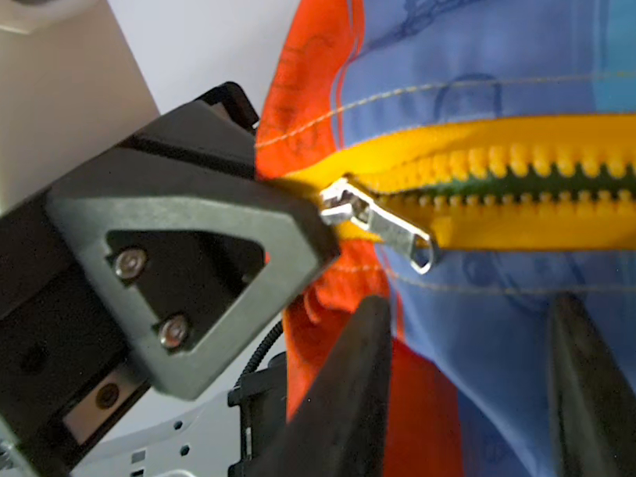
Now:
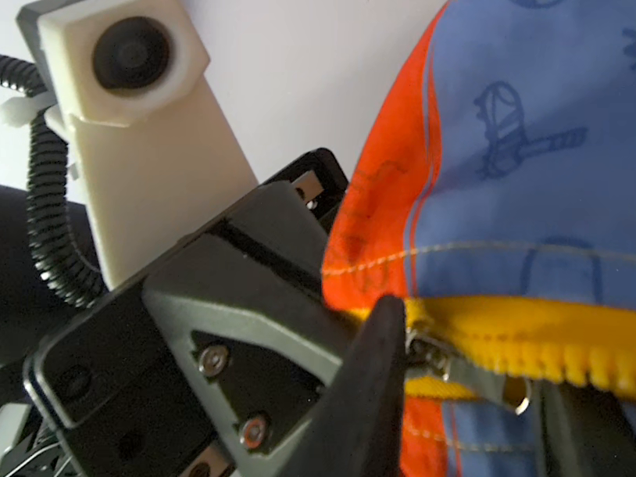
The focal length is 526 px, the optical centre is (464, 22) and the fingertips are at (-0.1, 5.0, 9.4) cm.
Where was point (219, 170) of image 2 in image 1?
[120, 96]
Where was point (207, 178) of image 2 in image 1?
[108, 104]
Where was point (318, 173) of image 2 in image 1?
[226, 105]
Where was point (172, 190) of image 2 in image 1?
[69, 114]
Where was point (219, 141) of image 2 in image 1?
[122, 65]
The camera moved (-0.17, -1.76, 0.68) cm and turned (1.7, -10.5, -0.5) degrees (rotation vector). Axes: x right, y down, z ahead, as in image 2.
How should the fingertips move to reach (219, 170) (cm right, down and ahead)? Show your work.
Same point in image 1: (120, 96)
Lens distortion: small
Corrected for the turn = (120, 96) rotated by (-1.7, 10.5, 0.5) degrees = (242, 102)
Disparity in y = 102 − 170 = -68 px
Pixels from centre = 102 − 22 = 80 px
Depth = (focal length × move down − pixels from centre × move ahead) / disparity = (526 × (-1.76) − 80 × 0.68) / (-68) = (-925.76 − 54.4) / (-68) = -980.16 / (-68) = 14.4 cm
Right of the camera ≈ -6.7 cm
Down from the camera ≈ 3.8 cm
From the fingertips = (right, down, depth) − fingertips = (-6.7, 3.8, 14.4) − (-0.1, 5.0, 9.4) = (-6.6, -1.2, 5.0) cm
Between the fingers? no
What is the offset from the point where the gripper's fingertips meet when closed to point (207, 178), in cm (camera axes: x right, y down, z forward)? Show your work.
Same point in image 1: (108, 104)
Lens distortion: small
Corrected for the turn = (108, 104) rotated by (-1.7, 10.5, 0.5) degrees = (232, 109)
Disparity in y = 109 − 178 = -69 px
Pixels from centre = 109 − 22 = 87 px
Depth = (focal length × move down − pixels from centre × move ahead) / disparity = (526 × (-1.76) − 87 × 0.68) / (-69) = (-925.76 − 59.16) / (-69) = -984.92 / (-69) = 14.3 cm
Right of the camera ≈ -7.0 cm
Down from the camera ≈ 4.0 cm
From the fingertips = (right, down, depth) − fingertips = (-7.0, 4.0, 14.3) − (-0.1, 5.0, 9.4) = (-6.9, -1.0, 4.9) cm
Between the fingers? no
